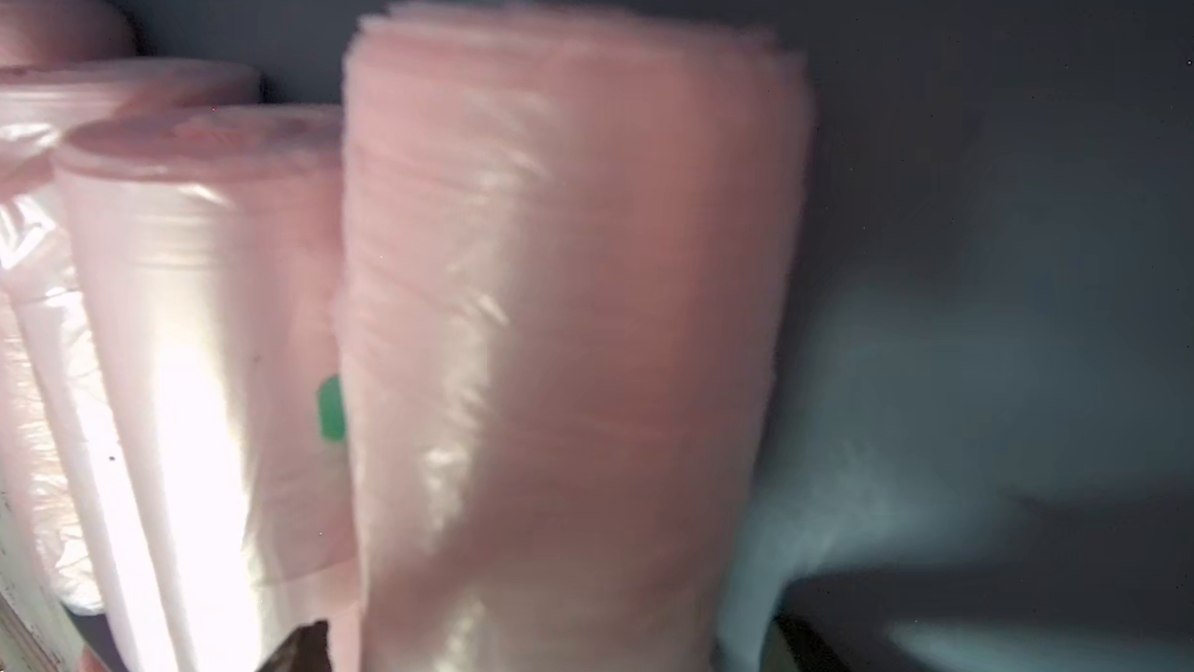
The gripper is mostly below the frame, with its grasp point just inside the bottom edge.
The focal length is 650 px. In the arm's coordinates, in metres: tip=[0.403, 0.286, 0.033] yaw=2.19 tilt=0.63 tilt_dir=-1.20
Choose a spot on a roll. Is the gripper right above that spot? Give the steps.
Roll: at (579, 150)
Spot straight below the gripper: (552, 664)
Error right in the picture ≈ 0.017 m
Error up in the picture ≈ 0.072 m
Picture right, in the arm's axes = (cos(yaw), sin(yaw)) = (cos(2.19), sin(2.19)) = (-0.580, 0.814)
Picture up, in the arm's axes = (-sin(yaw), cos(yaw)) = (-0.814, -0.580)
Move = error right * picture right + error up * picture up = 0.017 * (-0.580, 0.814) + 0.072 * (-0.814, -0.580) = (-0.068, -0.028) m
Target = tip + move = (0.403, 0.286) + (-0.068, -0.028) = (0.335, 0.258) m
Length of the move = sqrt((-0.068)^2 + (-0.028)^2) = 0.074 m
Lined up (within 0.02 m)? 0.074 >= 0.02, so no
